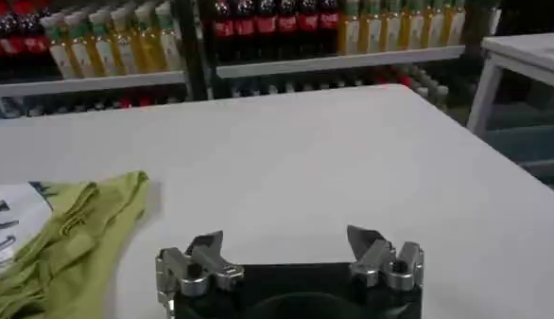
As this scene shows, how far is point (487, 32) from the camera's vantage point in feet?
3.33

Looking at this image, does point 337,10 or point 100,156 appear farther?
point 337,10

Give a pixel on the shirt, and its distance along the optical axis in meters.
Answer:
[77,237], 0.314 meters

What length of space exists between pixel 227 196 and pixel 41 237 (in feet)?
0.62

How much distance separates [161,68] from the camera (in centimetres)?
110.0

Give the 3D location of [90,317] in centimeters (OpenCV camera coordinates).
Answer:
(-14.9, 12.6, 24.4)

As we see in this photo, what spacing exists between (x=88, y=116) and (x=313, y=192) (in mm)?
493

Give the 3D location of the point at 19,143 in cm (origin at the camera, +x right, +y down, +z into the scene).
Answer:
(-43.7, -2.7, 53.0)

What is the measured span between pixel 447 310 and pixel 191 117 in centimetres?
48.8

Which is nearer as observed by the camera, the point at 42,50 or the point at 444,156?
the point at 444,156

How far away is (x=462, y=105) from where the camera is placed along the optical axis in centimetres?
123.4

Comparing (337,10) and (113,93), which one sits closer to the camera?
(337,10)

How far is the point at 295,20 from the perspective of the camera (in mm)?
1056

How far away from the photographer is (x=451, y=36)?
1.10 m

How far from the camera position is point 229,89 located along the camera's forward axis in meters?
1.22

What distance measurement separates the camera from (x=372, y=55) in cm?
109.8

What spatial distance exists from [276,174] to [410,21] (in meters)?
0.94

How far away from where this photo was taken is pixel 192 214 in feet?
1.14
